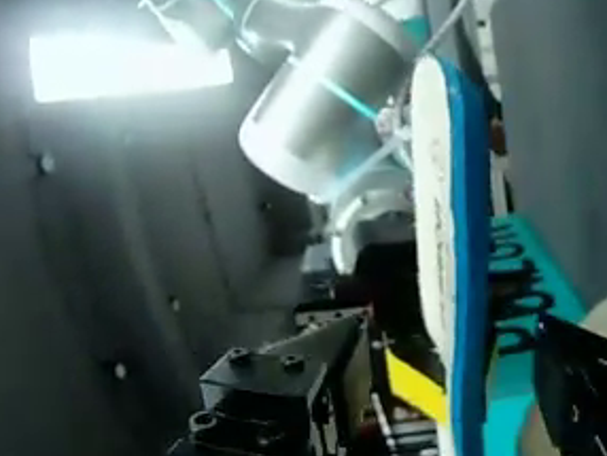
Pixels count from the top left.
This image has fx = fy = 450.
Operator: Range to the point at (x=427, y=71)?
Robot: 110 millimetres
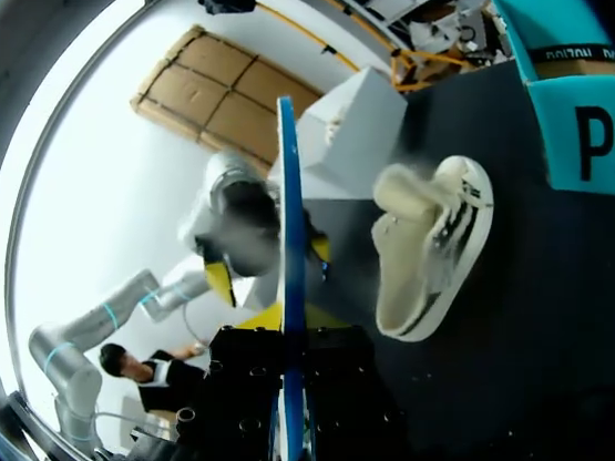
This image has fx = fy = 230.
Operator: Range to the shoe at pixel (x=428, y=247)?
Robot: 204 millimetres
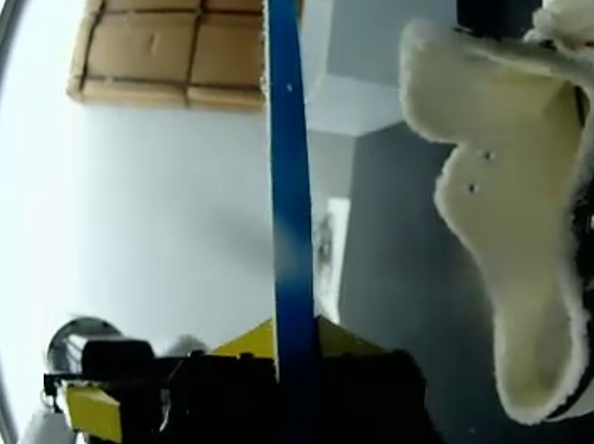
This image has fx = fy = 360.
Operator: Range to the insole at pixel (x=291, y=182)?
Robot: 86 millimetres
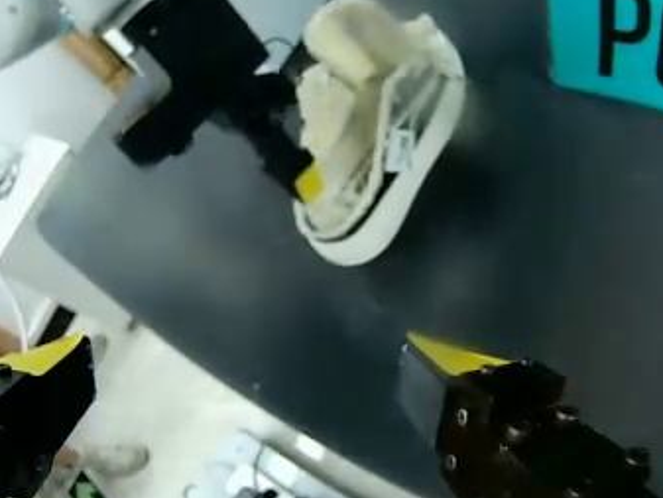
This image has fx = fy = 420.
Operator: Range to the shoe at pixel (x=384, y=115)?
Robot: 302 millimetres
